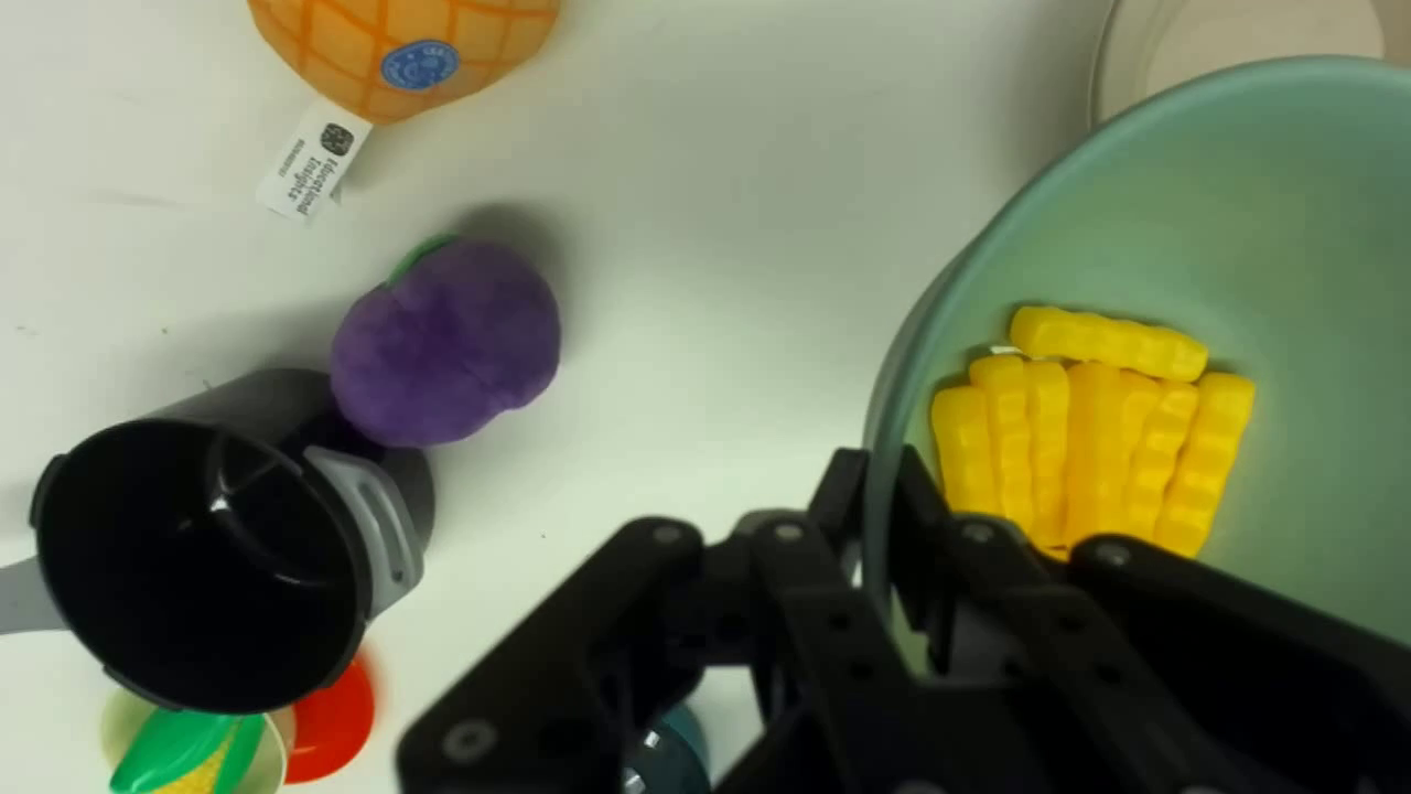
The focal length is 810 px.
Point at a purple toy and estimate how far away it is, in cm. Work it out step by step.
Location: (448, 338)
Edges: (358, 426), (534, 271)
Span in pixels = sqrt((534 - 358)^2 + (426 - 271)^2) = 235 px
Actual span: about 8.2 cm
Depth = focal length * actual span / span in pixels = 810 * 8.2 / 235 = 28.3 cm
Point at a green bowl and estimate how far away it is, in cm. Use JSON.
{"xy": [1217, 222], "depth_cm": 18.5}
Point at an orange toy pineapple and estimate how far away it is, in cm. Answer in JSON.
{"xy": [394, 56], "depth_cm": 23.6}
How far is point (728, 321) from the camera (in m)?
0.334
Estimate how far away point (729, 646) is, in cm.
12.1
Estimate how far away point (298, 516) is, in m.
0.341
